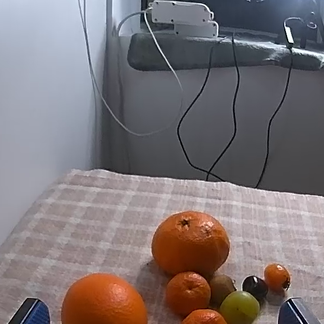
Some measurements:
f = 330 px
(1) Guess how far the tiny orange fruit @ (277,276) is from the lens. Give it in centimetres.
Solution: 28.7 centimetres.
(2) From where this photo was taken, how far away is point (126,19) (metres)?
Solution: 0.686 metres.
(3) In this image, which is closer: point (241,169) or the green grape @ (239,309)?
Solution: The green grape @ (239,309).
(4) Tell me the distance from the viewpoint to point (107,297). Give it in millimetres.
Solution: 208 millimetres.
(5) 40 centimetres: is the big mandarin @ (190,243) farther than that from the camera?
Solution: No.
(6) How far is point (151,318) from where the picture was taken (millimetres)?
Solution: 258 millimetres.
